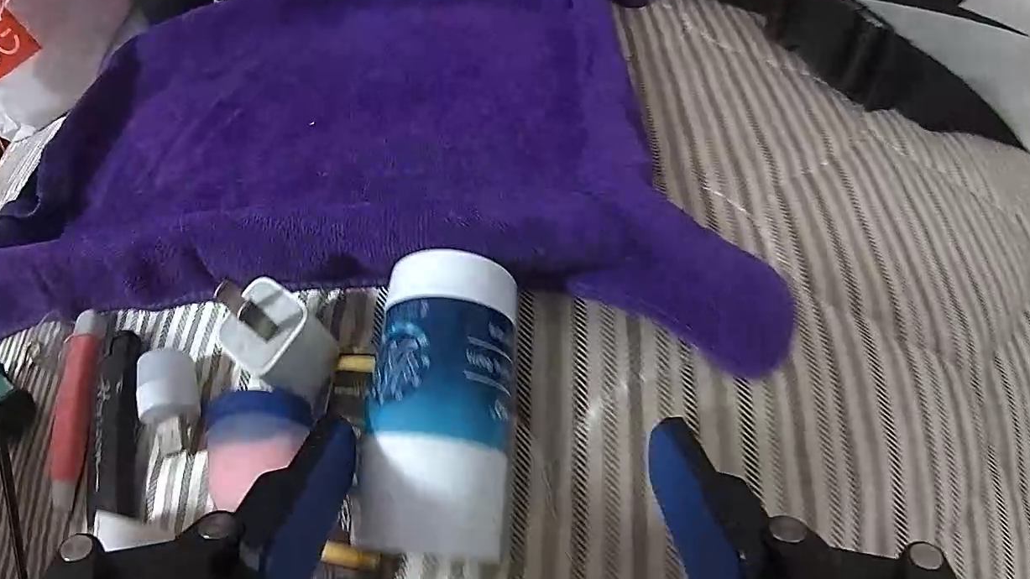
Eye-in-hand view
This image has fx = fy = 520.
Not the pixel distance, the real one: how far is the small pink jar seen at (257,451) from the blue-and-white bottle seen at (441,417)? Report lengths in cm. Answer: Roughly 5.9 cm in a straight line.
Measure the width of the blue-and-white bottle from the image. Report lengths in cm. Answer: About 3.6 cm.
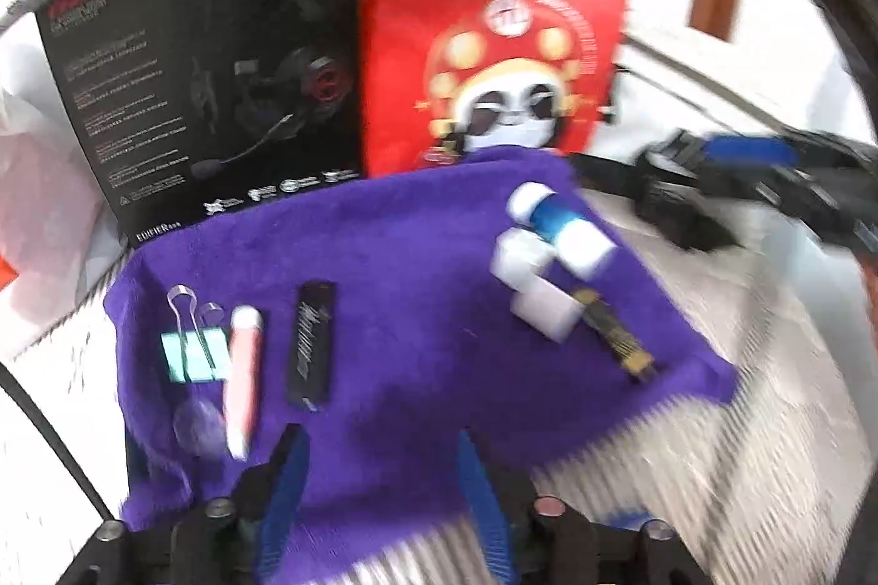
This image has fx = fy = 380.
Not the pixel distance, the real one: how far is the black headset box seen at (214,84) from the white cap seen at (547,308)? Report lengths in cm. Answer: Roughly 25.5 cm in a straight line.
